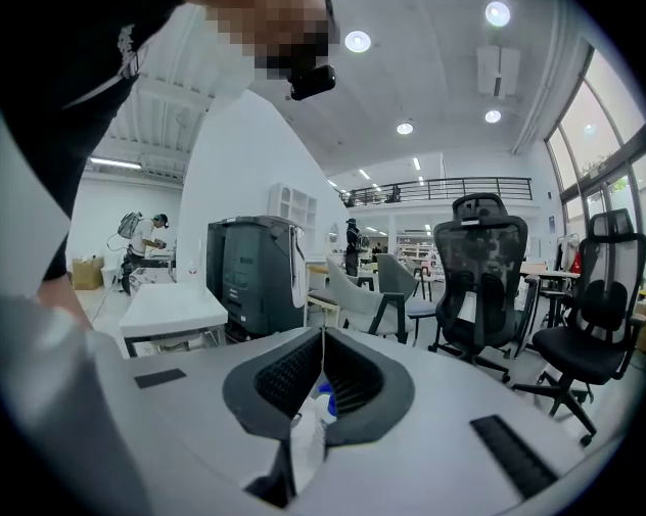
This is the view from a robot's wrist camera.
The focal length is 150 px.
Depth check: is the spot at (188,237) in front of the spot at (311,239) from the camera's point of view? Yes.
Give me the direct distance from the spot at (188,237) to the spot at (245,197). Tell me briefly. Straight line: 1.32 m.
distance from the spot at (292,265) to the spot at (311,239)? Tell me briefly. Somewhere around 1.88 m.
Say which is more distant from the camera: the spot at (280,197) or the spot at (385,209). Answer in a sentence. I think the spot at (385,209).
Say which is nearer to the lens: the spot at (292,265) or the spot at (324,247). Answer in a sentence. That would be the spot at (292,265).
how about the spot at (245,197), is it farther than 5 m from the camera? No.
